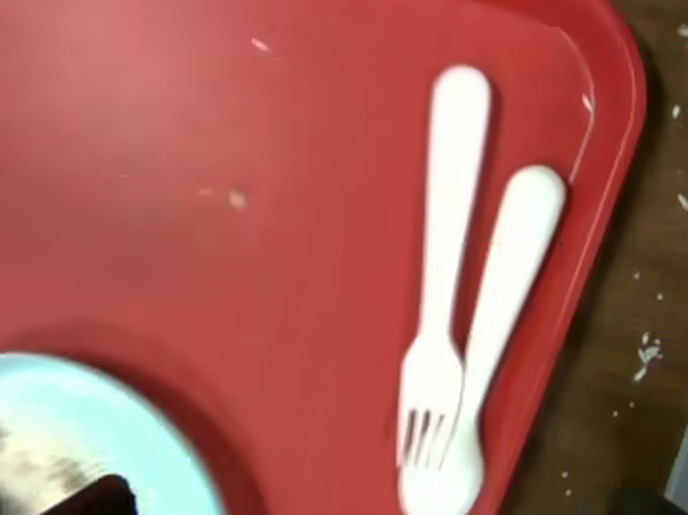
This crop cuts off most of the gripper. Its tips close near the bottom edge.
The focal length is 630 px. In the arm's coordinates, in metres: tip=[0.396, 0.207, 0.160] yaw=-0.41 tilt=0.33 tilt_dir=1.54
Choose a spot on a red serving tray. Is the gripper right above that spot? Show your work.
Red serving tray: at (147, 210)
Going straight down, the gripper lands at: (420, 318)
Gap right in the image ≈ -0.121 m
Gap up in the image ≈ 0.042 m
Image right, in the arm's axes = (cos(yaw), sin(yaw)) = (cos(-0.41), sin(-0.41)) = (0.917, -0.399)
Image up, in the arm's axes = (-sin(yaw), cos(yaw)) = (0.399, 0.917)
Move = gap right × image right + gap up × image up = -0.121 × (0.917, -0.399) + 0.042 × (0.399, 0.917) = (-0.094, 0.087) m
New position = tip + move = (0.396, 0.207) + (-0.094, 0.087) = (0.302, 0.294) m
Distance to move = √((-0.094)² + 0.087²) = 0.128 m
Lined up (within 0.02 m)? 0.128 ≥ 0.02, so no
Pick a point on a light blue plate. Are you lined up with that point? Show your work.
Light blue plate: at (25, 387)
Going straight down, the gripper lands at: (420, 318)
Gap right in the image ≈ -0.181 m
Gap up in the image ≈ -0.040 m
Image right, in the arm's axes = (cos(yaw), sin(yaw)) = (cos(-0.41), sin(-0.41)) = (0.917, -0.399)
Image up, in the arm's axes = (-sin(yaw), cos(yaw)) = (0.399, 0.917)
Move = gap right × image right + gap up × image up = -0.181 × (0.917, -0.399) + (-0.040) × (0.399, 0.917) = (-0.182, 0.036) m
New position = tip + move = (0.396, 0.207) + (-0.182, 0.036) = (0.214, 0.243) m
Distance to move = √((-0.182)² + 0.036²) = 0.186 m
Lined up (within 0.02 m)? 0.186 ≥ 0.02, so no
